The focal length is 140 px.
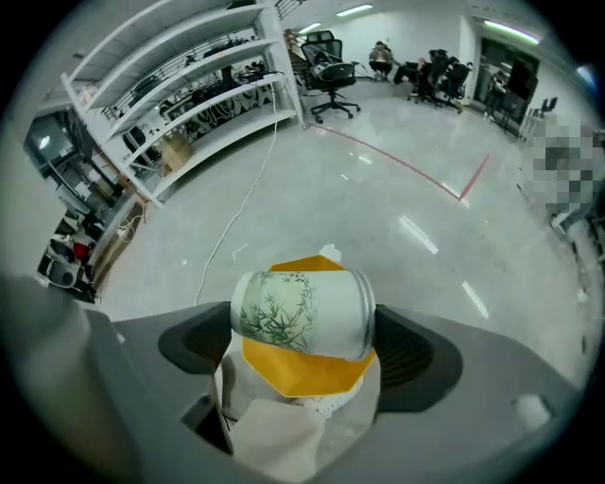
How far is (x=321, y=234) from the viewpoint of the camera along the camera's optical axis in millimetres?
615

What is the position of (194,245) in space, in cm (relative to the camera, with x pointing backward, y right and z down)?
(-76.4, -67.9, 5.0)

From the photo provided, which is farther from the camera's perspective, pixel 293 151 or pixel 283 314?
pixel 293 151

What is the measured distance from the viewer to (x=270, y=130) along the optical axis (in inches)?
60.91

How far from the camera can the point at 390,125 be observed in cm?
112.0

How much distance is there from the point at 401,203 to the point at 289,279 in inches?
28.78

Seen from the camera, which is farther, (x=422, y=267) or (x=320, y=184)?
(x=320, y=184)

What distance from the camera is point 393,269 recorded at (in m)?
0.471

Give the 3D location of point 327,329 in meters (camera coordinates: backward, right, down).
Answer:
(-0.084, 0.016, 0.061)

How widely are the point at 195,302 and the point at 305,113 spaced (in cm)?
244.3

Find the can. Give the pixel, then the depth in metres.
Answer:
[298,306], 0.091 metres

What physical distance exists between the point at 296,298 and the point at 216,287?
662 mm

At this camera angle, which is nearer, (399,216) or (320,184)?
(399,216)

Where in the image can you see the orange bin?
[302,378]

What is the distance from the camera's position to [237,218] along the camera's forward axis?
0.791 metres

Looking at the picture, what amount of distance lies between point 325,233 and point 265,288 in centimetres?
53.3

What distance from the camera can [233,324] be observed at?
95mm

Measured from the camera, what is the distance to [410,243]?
1.652 feet

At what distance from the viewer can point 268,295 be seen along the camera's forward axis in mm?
96
